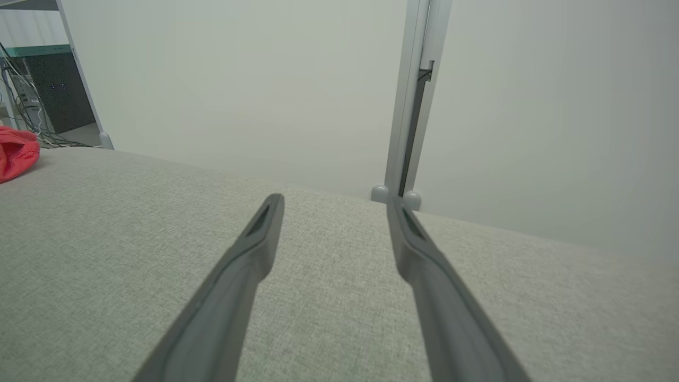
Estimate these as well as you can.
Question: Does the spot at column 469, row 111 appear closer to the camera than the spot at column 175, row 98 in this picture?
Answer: yes

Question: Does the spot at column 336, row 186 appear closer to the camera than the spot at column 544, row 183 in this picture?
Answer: no

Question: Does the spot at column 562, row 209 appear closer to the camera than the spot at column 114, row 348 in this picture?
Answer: no

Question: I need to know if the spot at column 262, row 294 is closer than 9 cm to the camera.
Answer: no

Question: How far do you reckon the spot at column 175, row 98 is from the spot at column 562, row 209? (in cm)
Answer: 92.9

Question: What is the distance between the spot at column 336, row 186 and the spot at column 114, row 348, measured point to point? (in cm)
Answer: 51.3

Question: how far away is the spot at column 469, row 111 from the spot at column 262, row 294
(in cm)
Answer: 45.6

